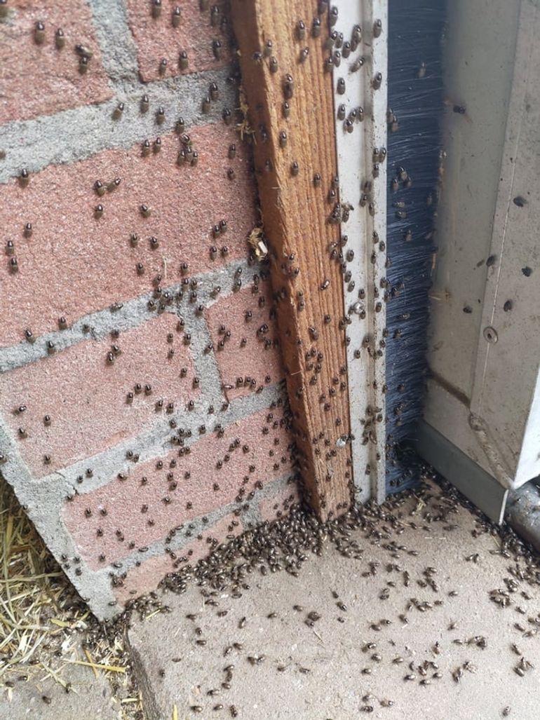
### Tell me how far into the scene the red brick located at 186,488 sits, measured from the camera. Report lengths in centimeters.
68.4 cm.

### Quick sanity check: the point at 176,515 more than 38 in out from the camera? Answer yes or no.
No.

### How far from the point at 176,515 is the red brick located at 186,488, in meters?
0.024 m.

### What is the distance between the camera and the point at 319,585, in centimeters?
71.7 cm.

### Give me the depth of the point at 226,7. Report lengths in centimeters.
52.8 cm.

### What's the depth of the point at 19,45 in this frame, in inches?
19.3 in.

